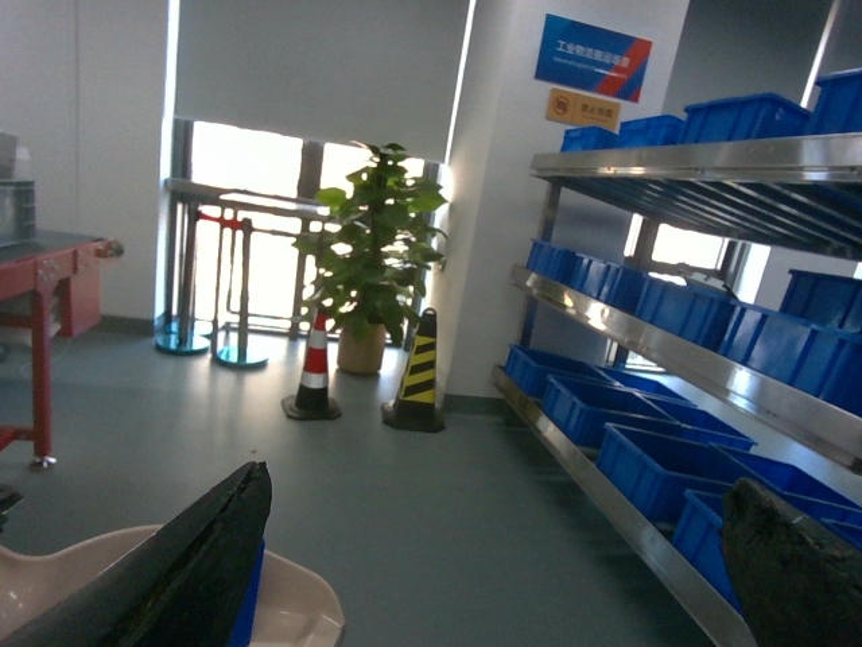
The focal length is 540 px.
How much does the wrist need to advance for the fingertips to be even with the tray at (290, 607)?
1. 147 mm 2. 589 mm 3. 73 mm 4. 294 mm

1.

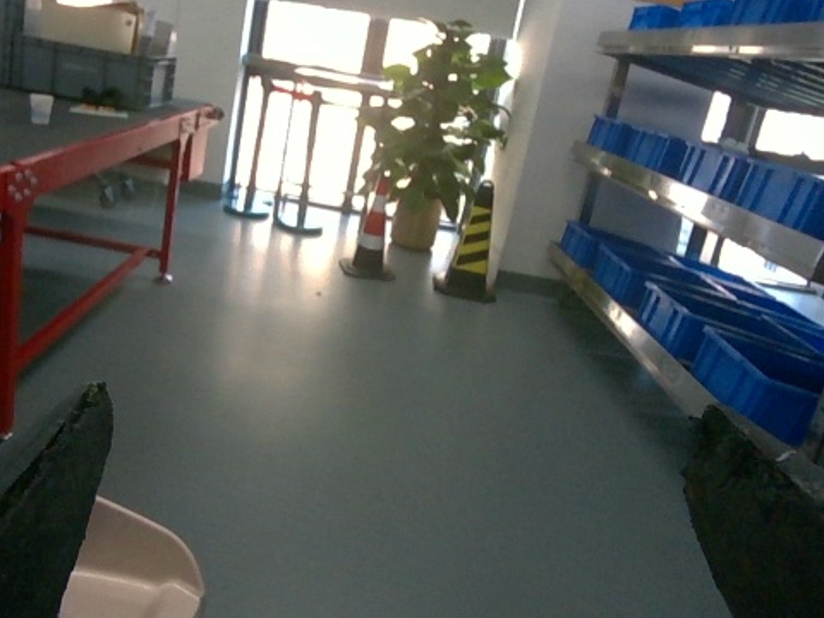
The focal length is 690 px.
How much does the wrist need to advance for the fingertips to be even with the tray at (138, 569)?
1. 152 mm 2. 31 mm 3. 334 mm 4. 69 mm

1.

